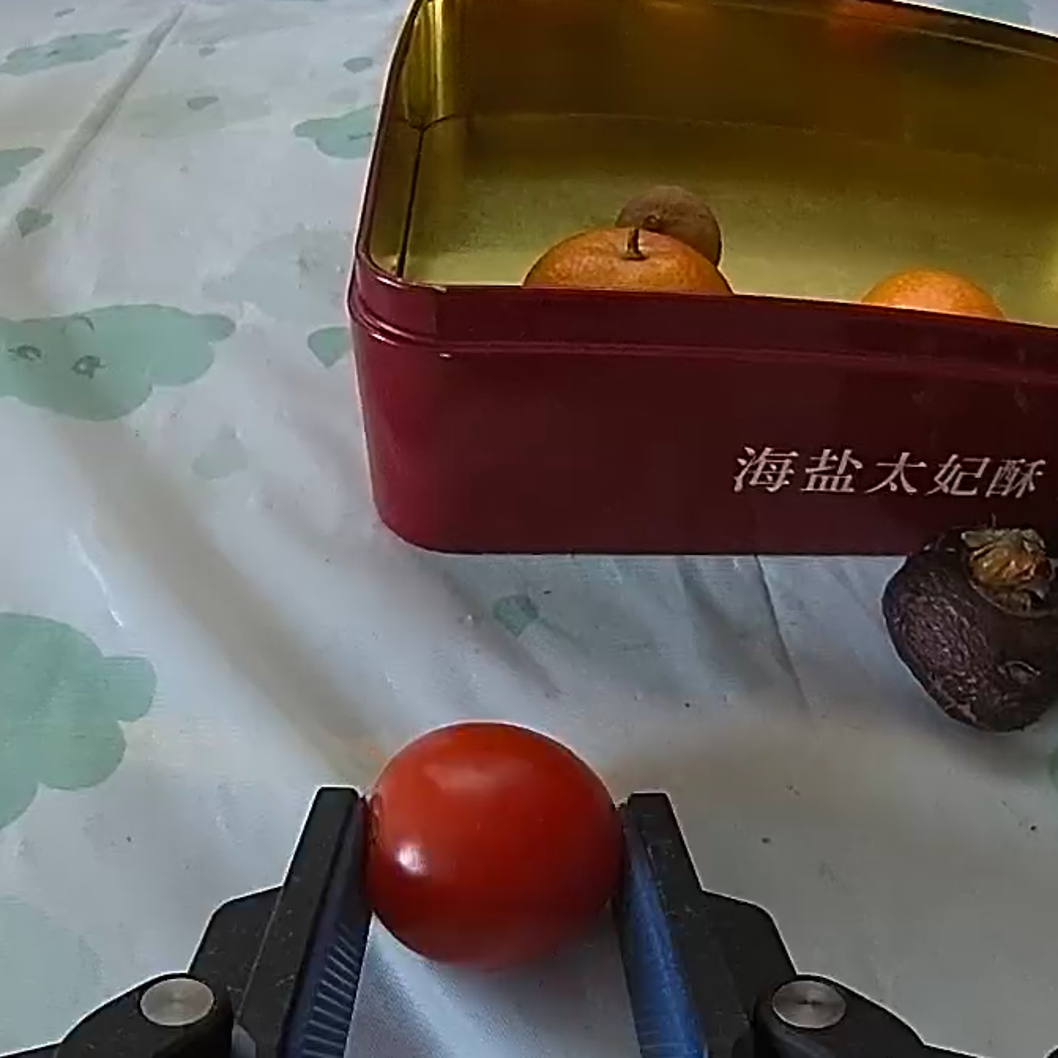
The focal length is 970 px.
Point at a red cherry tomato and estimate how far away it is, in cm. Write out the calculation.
Location: (495, 839)
Edges: (368, 845), (620, 845)
Apparent size = 620 - 368 = 252 px
Actual size ~ 2.8 cm
Depth = focal length * actual size / apparent size = 970 * 2.8 / 252 = 10.8 cm
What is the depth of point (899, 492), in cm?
15.2
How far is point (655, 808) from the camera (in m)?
0.110
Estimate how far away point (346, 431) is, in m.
0.184
